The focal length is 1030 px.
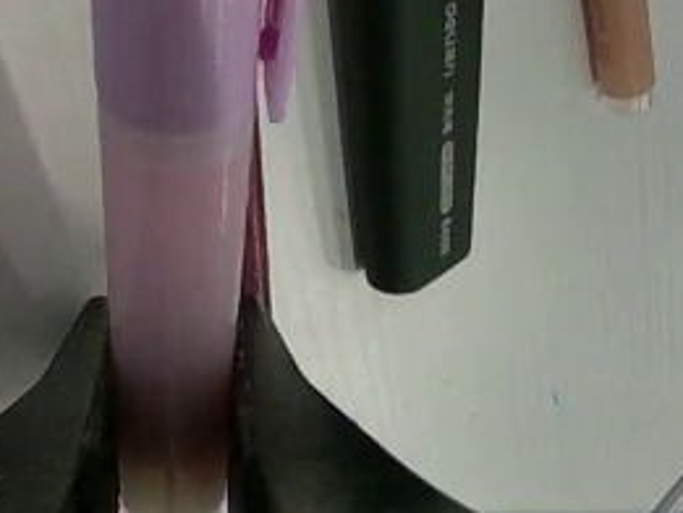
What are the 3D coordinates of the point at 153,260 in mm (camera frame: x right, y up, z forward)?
(-18, 0, 96)

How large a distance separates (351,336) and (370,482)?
0.111 m

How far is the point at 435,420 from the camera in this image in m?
0.230

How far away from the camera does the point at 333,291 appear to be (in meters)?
0.188

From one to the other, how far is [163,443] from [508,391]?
14.5 cm

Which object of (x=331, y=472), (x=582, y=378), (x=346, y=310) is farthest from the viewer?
(x=582, y=378)

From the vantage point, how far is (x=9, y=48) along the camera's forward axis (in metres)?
0.122

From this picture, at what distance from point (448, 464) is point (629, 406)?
87 millimetres

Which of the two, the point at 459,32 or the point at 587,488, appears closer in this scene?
the point at 459,32

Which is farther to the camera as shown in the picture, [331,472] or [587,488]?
[587,488]

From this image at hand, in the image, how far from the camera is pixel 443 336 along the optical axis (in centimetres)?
22.1

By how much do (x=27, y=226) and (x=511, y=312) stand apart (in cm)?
13.3

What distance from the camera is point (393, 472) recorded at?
0.289 feet

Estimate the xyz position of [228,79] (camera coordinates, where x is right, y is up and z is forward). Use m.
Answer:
(-0.009, 0.015, 0.084)

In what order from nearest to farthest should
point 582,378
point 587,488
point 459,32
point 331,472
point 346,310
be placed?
1. point 331,472
2. point 459,32
3. point 346,310
4. point 582,378
5. point 587,488

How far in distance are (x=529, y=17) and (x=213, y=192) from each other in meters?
0.129

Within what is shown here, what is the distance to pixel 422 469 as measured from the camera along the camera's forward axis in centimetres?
23.3

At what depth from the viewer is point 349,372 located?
0.656 ft

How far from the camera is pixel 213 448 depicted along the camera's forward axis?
12.1cm

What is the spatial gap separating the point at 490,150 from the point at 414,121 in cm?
4.6

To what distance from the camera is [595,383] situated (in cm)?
28.4

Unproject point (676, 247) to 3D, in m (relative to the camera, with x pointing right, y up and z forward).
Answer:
(0.089, 0.003, 0.293)
